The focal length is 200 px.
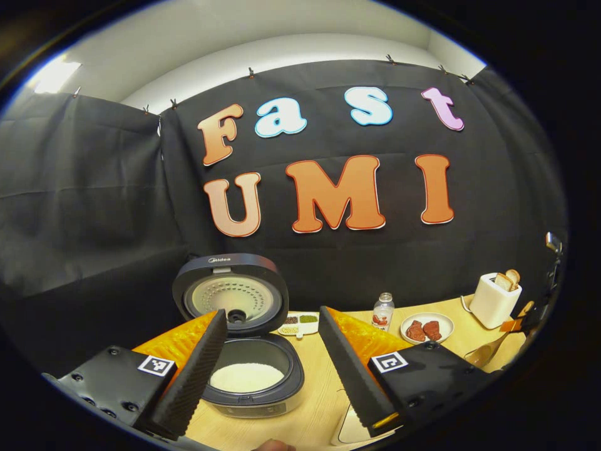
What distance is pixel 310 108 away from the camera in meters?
0.719

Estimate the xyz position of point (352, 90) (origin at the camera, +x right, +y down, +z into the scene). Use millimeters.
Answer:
(256, -646, 654)

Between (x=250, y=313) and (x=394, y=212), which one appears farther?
(x=394, y=212)

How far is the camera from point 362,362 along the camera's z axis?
7.3 centimetres

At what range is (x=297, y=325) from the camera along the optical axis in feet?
2.217

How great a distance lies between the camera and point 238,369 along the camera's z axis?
37.7cm

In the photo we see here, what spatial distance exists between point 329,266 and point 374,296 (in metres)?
0.240

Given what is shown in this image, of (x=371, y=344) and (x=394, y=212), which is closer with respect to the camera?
(x=371, y=344)

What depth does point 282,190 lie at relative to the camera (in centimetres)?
79.9

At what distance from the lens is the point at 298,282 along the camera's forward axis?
0.840 m

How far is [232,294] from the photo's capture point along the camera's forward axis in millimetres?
364

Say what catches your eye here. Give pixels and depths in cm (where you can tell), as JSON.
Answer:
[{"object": "white toaster", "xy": [494, 299]}, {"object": "small divided dish", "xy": [300, 322], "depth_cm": 69.2}, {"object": "little bottle", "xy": [382, 311], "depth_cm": 49.2}, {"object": "rice cooker", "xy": [253, 376], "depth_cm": 36.1}, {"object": "white plate", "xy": [427, 317]}]

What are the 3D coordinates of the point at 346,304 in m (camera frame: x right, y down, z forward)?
(0.208, 0.377, 0.787)

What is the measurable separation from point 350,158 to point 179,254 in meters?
0.985

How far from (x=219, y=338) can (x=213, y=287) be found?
0.252 meters

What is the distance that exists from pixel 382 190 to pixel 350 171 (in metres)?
0.144

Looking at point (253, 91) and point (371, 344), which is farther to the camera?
point (253, 91)

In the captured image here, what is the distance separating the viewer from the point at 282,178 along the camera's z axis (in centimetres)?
79.4
